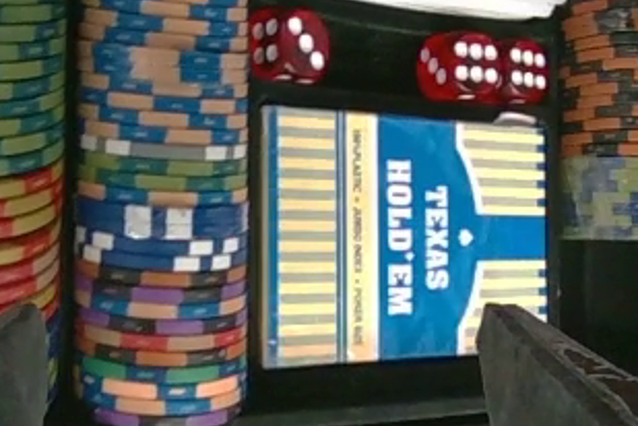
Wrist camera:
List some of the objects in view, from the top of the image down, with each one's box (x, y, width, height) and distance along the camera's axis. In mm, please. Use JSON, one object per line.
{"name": "red dice", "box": [248, 8, 82, 77], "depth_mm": 222}
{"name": "red dice", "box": [417, 31, 87, 72], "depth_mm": 247}
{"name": "red dice", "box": [500, 39, 49, 64], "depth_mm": 258}
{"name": "blue poker chip", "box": [76, 199, 172, 41], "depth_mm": 188}
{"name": "blue poker chip", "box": [74, 223, 174, 40], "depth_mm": 191}

